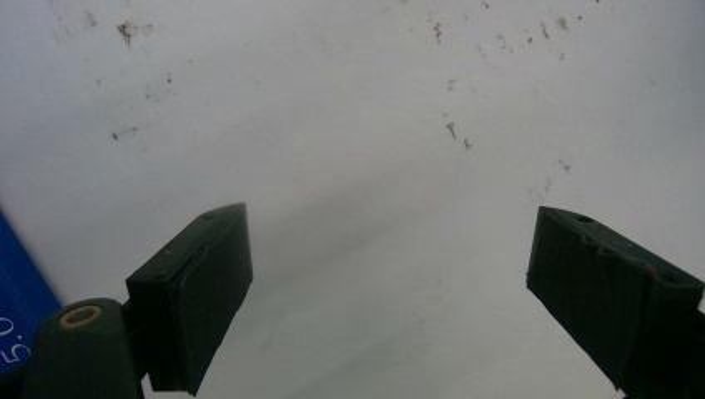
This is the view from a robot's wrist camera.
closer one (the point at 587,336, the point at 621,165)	point at 587,336
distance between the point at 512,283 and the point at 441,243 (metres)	0.042
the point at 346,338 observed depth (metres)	0.164
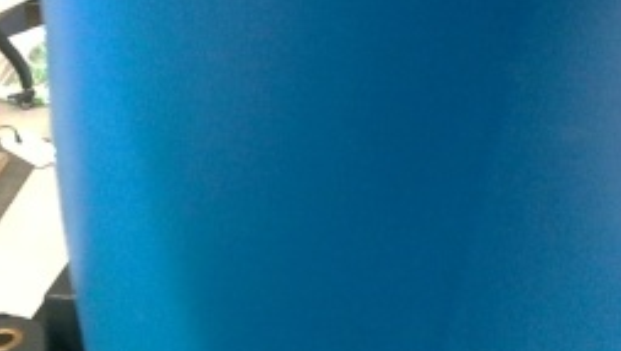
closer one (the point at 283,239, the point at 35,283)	point at 283,239
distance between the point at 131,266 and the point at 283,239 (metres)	0.017
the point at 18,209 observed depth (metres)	1.502
